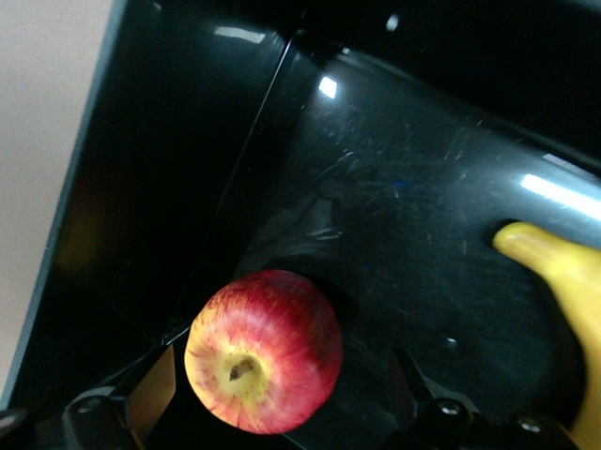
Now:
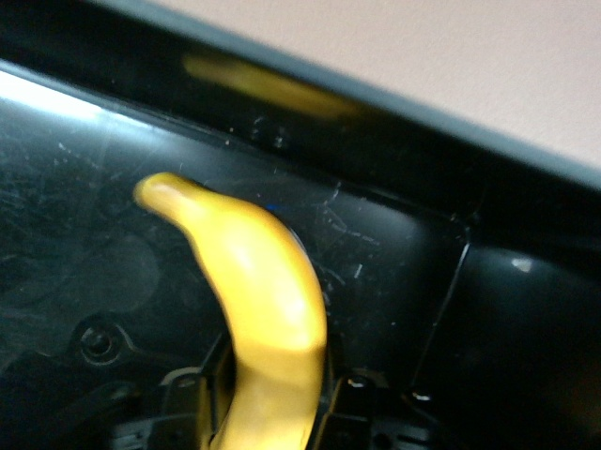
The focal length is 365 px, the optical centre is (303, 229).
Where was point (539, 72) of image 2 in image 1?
out of view
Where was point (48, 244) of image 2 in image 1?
[431, 252]
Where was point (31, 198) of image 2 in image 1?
[428, 211]
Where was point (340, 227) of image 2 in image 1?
out of view
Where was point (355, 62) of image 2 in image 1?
out of view
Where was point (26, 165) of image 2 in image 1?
[432, 183]
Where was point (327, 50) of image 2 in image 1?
out of view
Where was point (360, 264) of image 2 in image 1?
out of view
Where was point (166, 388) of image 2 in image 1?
on the gripper
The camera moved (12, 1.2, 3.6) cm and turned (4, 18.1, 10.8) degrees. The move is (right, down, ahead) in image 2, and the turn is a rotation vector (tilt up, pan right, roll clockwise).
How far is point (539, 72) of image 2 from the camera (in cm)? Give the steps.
Match in image 1: out of view, so can't triangulate
Depth by eye ≈ 16.2 cm
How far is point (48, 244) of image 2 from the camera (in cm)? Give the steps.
Match in image 1: (431, 252)
Lens distortion: small
With the camera's turn undone = (431, 252) rotated by (-4, -18.1, -10.8) degrees = (316, 263)
Shift in x = 316 - 48 = 268 px
Pixels from centre = 316 - 303 = 13 px
Depth = (focal length · move right - pixels from centre · move ahead) / shift = (365 · 12 - 13 · 3.6) / 268 = (4380 - 46.8) / 268 = 4333.2 / 268 = 16.2 cm
